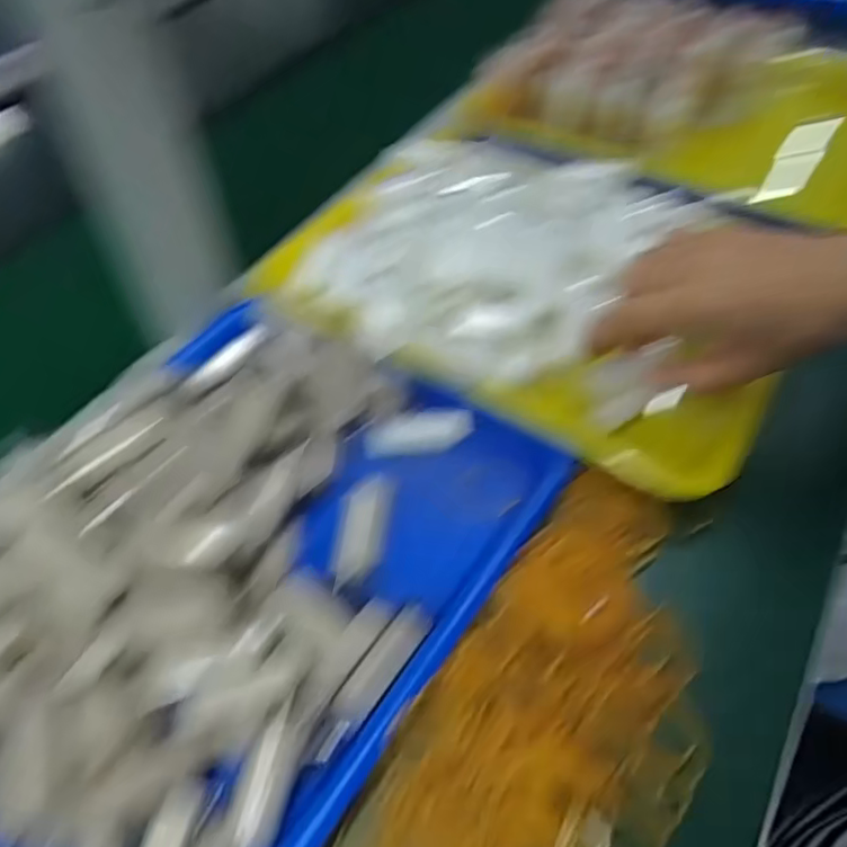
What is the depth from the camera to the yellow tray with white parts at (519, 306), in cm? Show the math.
Opposite edges: (299, 228), (746, 458)
True size across the view ≈ 34.1 cm
Size in the image = √((746 − 299)² + (458 − 228)²) = 503 px
Focal length ≈ 710 px
Depth = focal length × true size / size in the image = 710 × 34.1 / 503 = 48.1 cm
